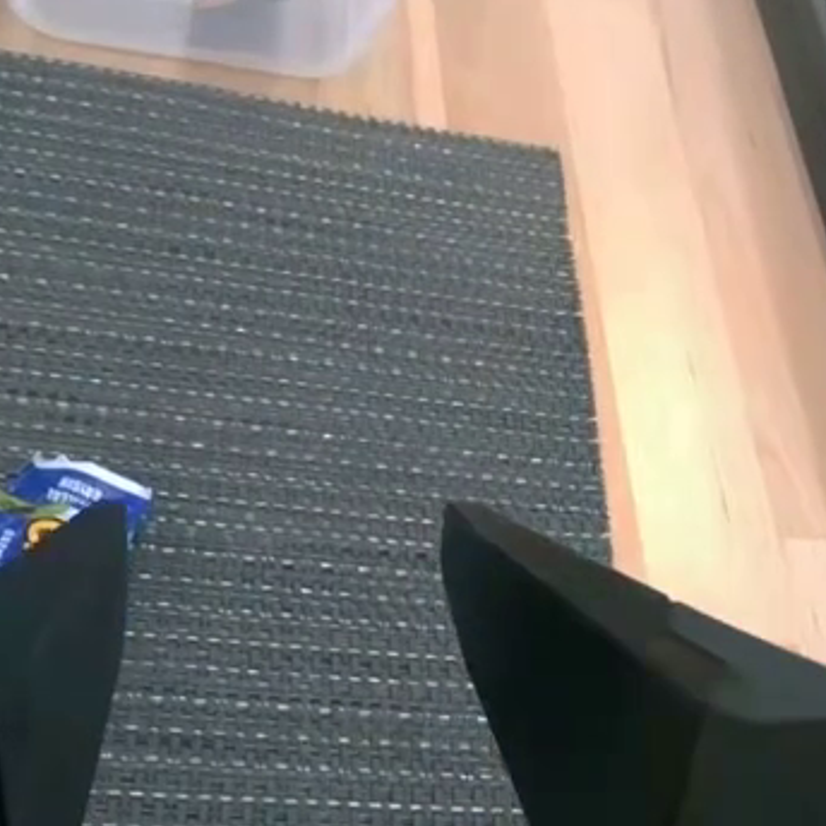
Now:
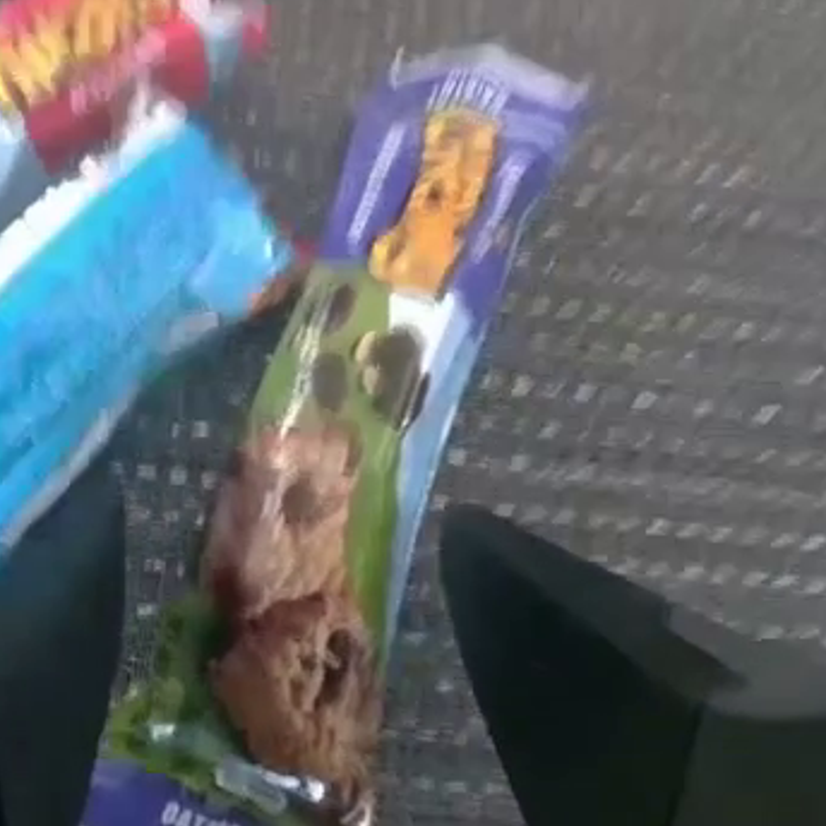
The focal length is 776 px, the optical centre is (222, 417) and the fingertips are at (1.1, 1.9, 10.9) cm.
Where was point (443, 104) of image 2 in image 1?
[59, 495]
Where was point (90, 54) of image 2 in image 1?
out of view
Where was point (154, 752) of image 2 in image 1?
out of view
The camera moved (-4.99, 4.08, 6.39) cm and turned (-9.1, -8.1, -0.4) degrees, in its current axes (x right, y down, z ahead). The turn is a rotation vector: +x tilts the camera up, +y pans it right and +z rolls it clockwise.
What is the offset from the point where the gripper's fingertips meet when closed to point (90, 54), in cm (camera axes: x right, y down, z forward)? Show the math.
Match in image 1: out of view, so can't triangulate
Depth by eye: about 11.1 cm
Right of the camera = (x - centre x) * depth / focal length = (90 - 222) * 11.1 / 776 = -1.9 cm
Down from the camera = (y - centre y) * depth / focal length = (54 - 417) * 11.1 / 776 = -5.2 cm
From the fingertips = (right, down, depth) - fingertips = (-1.9, -5.2, 11.1) - (1.1, 1.9, 10.9) = (-3.0, -7.1, 0.2) cm
If I closed now, would that point be between the fingertips? no
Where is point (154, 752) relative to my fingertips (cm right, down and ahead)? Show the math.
Match in image 1: out of view, so can't triangulate
Depth by eye: about 10.5 cm
Right of the camera = (x - centre x) * depth / focal length = (154 - 222) * 10.5 / 776 = -0.9 cm
Down from the camera = (y - centre y) * depth / focal length = (752 - 417) * 10.5 / 776 = 4.5 cm
From the fingertips = (right, down, depth) - fingertips = (-0.9, 4.5, 10.5) - (1.1, 1.9, 10.9) = (-2.0, 2.6, -0.4) cm
If I closed now, would that point be between the fingertips? no
